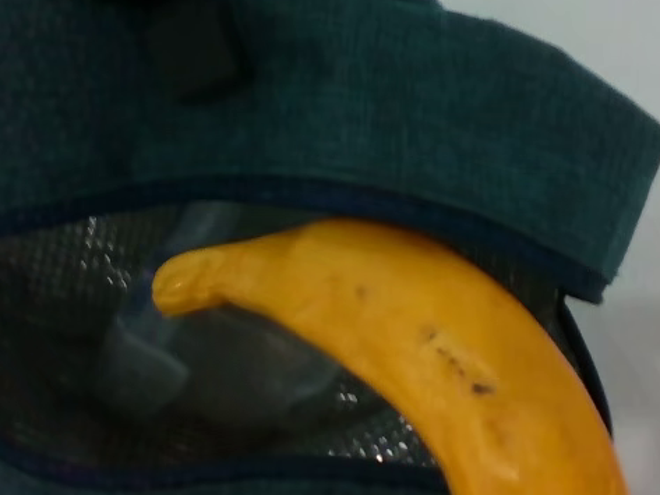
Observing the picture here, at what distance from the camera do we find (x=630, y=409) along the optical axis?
14.54 inches

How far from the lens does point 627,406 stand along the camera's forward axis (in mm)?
370

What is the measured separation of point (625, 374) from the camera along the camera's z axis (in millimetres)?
374

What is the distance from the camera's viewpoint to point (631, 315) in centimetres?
38.4

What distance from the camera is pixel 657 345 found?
38.0 centimetres

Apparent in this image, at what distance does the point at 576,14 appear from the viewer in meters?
0.435

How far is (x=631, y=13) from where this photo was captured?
1.445 ft

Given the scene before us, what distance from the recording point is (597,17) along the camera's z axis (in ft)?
1.433

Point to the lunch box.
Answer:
[194,368]
